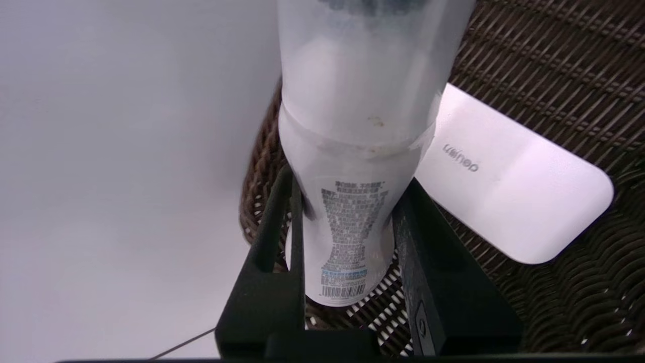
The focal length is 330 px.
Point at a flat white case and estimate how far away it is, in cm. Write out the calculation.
Position in the image: (509, 196)
Edges: (478, 234), (535, 132)
Apparent size = √((535 − 478)² + (234 − 132)²) = 117 px
True size ≈ 6.2 cm
Distance from the camera = focal length × true size / apparent size = 330 × 6.2 / 117 = 17.5 cm
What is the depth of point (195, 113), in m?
0.19
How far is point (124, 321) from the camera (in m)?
0.29
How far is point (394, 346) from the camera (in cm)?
19.7
